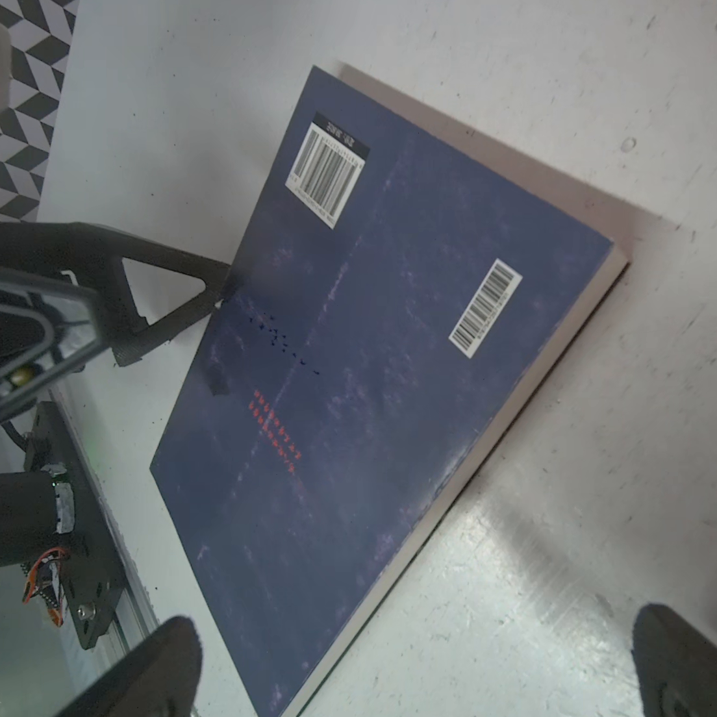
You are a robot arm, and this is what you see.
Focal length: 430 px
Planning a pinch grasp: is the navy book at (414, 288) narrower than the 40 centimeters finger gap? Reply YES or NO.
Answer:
YES.
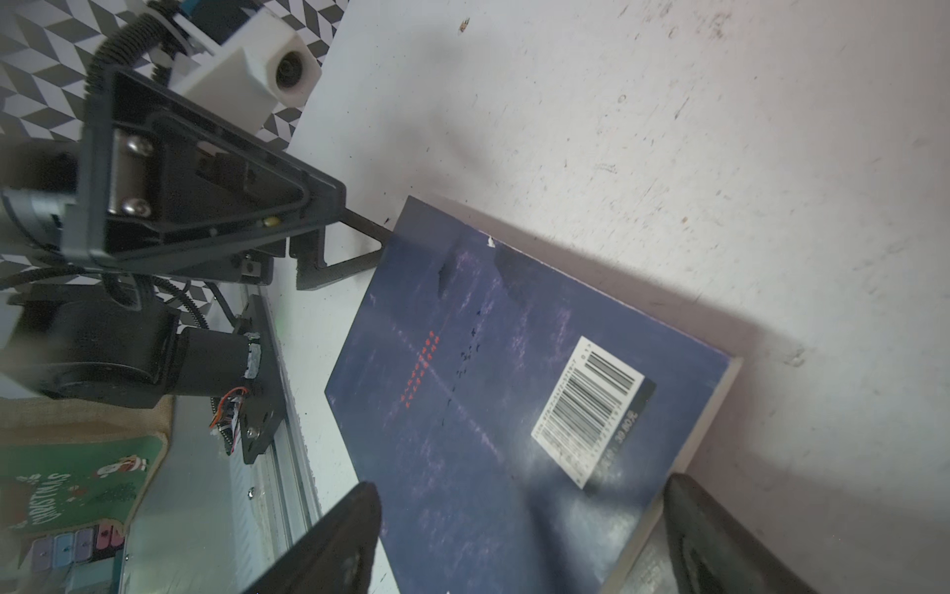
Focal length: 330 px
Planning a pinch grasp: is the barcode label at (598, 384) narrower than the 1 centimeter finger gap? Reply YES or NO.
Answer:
NO.
